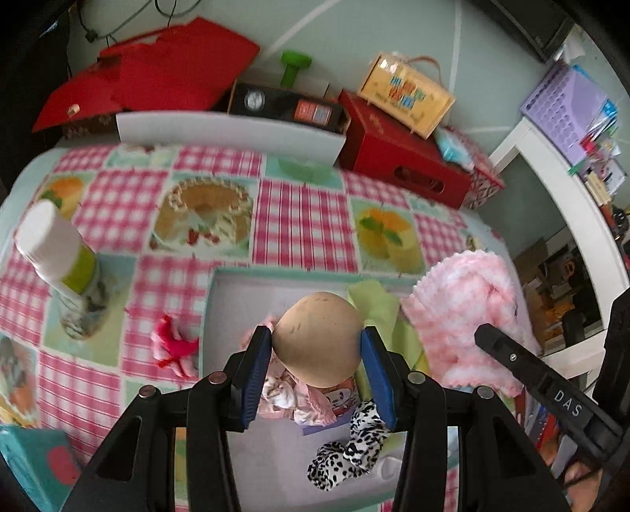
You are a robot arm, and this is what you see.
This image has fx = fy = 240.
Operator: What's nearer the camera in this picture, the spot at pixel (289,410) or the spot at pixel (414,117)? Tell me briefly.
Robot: the spot at pixel (289,410)
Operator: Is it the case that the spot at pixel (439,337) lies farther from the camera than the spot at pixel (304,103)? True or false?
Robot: False.
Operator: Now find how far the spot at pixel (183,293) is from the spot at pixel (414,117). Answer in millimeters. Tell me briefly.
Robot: Approximately 565 millimetres.
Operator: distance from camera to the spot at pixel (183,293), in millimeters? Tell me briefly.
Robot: It's roughly 207 millimetres from the lens.
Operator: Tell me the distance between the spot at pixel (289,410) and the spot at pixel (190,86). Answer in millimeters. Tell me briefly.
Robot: ~423 millimetres
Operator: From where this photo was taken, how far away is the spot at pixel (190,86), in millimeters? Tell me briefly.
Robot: Around 245 millimetres.
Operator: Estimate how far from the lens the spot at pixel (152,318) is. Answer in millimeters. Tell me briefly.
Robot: Somewhere near 186 millimetres.
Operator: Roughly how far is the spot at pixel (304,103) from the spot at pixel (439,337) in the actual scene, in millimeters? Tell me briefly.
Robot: I'd say 364 millimetres.
